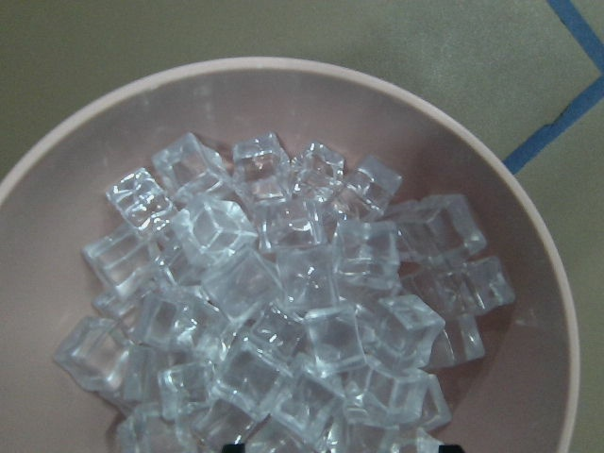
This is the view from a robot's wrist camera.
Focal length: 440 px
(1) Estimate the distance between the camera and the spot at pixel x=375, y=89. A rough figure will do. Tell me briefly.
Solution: Depth: 13 centimeters.
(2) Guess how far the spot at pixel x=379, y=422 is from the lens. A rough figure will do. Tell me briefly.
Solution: Roughly 18 centimeters from the viewpoint.
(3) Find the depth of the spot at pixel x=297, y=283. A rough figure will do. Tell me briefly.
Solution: That's 18 centimeters.
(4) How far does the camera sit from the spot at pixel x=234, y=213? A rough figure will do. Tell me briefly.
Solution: Approximately 18 centimeters.
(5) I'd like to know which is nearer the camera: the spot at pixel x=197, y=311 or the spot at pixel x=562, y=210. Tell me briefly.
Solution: Pretty sure it's the spot at pixel x=197, y=311.
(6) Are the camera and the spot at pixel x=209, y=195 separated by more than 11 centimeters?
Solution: Yes.
